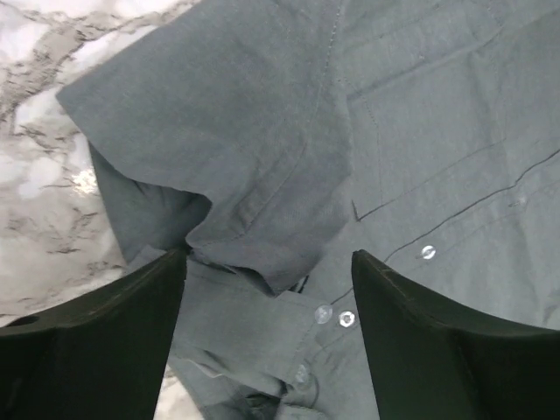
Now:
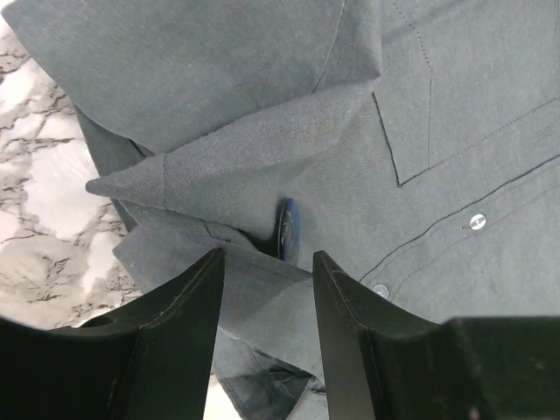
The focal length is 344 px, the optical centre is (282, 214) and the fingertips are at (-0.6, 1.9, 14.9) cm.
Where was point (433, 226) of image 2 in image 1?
[391, 256]
